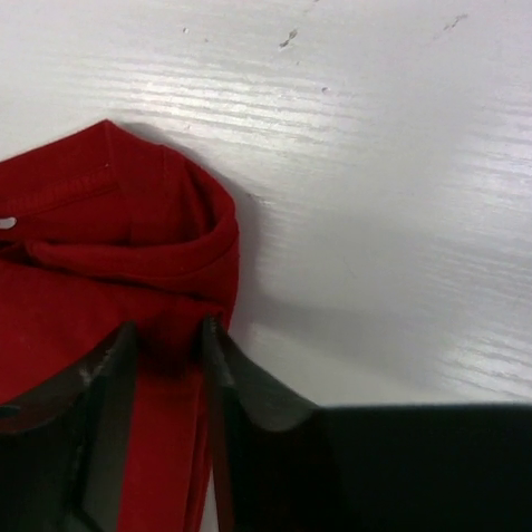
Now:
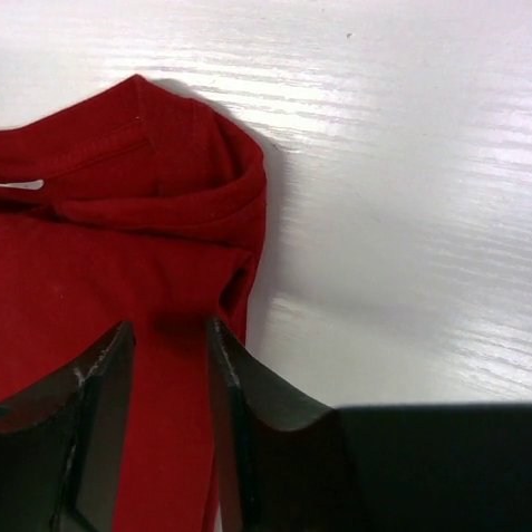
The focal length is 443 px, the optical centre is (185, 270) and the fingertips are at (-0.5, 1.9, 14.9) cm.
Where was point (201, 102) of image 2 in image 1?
[172, 149]
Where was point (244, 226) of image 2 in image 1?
[216, 279]
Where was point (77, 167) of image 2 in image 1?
[49, 207]
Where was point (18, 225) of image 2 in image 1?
out of view
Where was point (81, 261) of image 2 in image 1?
[50, 308]
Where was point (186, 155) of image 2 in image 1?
[157, 203]
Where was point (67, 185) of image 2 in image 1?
[39, 225]
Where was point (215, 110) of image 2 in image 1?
[187, 158]
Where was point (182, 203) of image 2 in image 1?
[152, 253]
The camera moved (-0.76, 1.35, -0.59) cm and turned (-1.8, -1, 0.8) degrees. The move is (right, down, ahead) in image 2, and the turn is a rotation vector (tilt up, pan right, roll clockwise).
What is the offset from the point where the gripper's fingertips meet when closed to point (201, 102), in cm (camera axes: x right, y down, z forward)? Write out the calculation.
Same point in image 1: (172, 149)
Lens distortion: small
With the camera's turn undone = (172, 149) rotated by (1.8, 1, -0.8) degrees = (178, 134)
Shift in y = 134 - 102 = 32 px
Pixels from centre = 134 - 270 = -136 px
Depth = (focal length * move down - pixels from centre * move ahead) / shift = (443 * 1.35 - (-136) * (-0.59)) / 32 = (598.05 - 80.24) / 32 = 517.81 / 32 = 16.2 cm
Right of the camera = (x - centre x) * depth / focal length = (201 - 185) * 16.2 / 443 = 0.6 cm
Down from the camera = (y - centre y) * depth / focal length = (102 - 270) * 16.2 / 443 = -6.1 cm
From the fingertips = (right, down, depth) - fingertips = (0.6, -6.1, 16.2) - (-0.5, 1.9, 14.9) = (1.1, -8.0, 1.3) cm
Would closing now pinch that exact spot? no
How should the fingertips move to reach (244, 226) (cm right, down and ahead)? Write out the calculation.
Same point in image 1: (216, 279)
Lens distortion: small
With the camera's turn undone = (216, 279) rotated by (1.8, 1, -0.8) degrees = (224, 265)
Shift in y = 265 - 226 = 39 px
Pixels from centre = 265 - 270 = -5 px
Depth = (focal length * move down - pixels from centre * move ahead) / shift = (443 * 1.35 - (-5) * (-0.59)) / 39 = (598.05 - 2.95) / 39 = 595.1 / 39 = 15.3 cm
Right of the camera = (x - centre x) * depth / focal length = (244 - 185) * 15.3 / 443 = 2.0 cm
Down from the camera = (y - centre y) * depth / focal length = (226 - 270) * 15.3 / 443 = -1.5 cm
From the fingertips = (right, down, depth) - fingertips = (2.0, -1.5, 15.3) - (-0.5, 1.9, 14.9) = (2.5, -3.4, 0.4) cm
Would closing now pinch that exact spot? no
